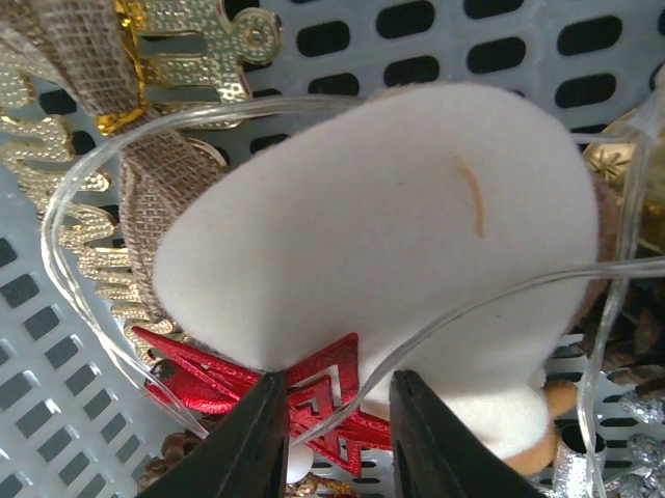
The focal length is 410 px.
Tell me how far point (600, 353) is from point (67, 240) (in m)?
0.127

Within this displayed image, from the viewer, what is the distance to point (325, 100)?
3.33 inches

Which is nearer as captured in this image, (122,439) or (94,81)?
(94,81)

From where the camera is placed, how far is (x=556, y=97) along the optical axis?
0.263 feet

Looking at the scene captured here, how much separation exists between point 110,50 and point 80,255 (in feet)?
0.187

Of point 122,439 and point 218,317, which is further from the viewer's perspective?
point 122,439

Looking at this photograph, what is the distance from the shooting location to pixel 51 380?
0.107 metres

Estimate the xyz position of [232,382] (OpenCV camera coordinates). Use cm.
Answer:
(-2.5, 3.5, 10.6)

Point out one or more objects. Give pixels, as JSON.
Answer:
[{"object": "clear wire", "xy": [54, 228]}]

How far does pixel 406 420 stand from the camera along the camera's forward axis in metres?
0.074

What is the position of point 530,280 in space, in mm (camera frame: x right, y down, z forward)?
(32, 5, 63)

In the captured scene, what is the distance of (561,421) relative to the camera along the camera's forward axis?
117 millimetres

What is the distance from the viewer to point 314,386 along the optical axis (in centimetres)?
8.5

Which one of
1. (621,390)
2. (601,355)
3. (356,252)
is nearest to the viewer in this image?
(356,252)

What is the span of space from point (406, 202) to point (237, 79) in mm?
44

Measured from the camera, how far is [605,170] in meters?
0.074

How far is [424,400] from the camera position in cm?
7.3
